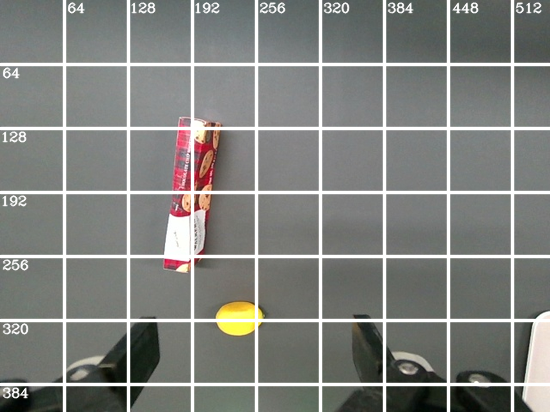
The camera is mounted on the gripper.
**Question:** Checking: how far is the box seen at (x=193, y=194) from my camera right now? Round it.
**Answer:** roughly 49 centimeters

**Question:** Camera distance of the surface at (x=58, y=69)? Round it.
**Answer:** roughly 51 centimeters

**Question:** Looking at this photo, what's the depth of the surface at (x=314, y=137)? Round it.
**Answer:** roughly 54 centimeters

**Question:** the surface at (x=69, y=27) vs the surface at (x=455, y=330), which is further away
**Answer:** the surface at (x=455, y=330)

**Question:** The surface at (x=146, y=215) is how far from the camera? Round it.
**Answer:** roughly 56 centimeters

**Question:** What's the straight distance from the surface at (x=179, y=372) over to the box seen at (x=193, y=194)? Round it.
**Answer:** roughly 36 centimeters

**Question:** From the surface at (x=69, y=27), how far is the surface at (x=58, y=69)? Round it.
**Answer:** roughly 7 centimeters

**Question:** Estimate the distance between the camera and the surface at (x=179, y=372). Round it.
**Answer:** roughly 63 centimeters

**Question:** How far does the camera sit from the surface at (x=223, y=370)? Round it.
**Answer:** roughly 63 centimeters

